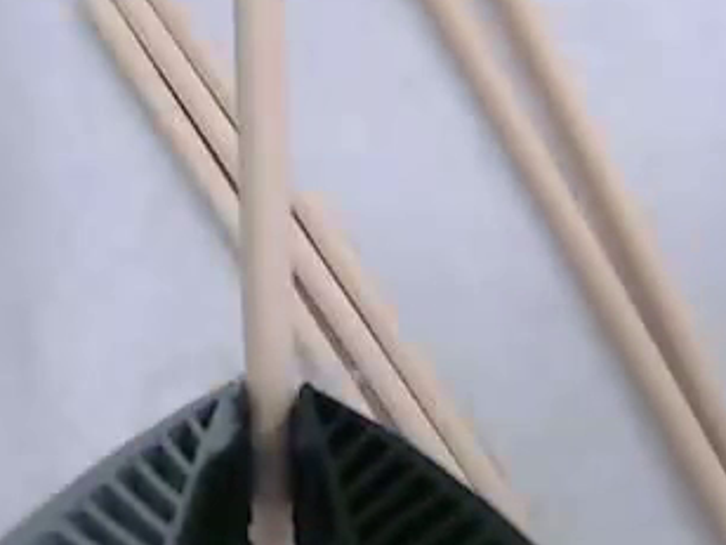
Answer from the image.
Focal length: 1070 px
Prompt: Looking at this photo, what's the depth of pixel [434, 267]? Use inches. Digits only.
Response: 8.3

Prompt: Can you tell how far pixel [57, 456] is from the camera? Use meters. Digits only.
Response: 0.216

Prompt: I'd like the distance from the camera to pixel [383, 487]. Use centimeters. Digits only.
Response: 11.7

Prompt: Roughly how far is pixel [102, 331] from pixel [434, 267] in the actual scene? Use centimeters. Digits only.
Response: 6.8

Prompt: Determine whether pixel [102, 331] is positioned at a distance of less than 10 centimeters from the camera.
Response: no

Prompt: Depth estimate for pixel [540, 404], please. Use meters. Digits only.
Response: 0.213

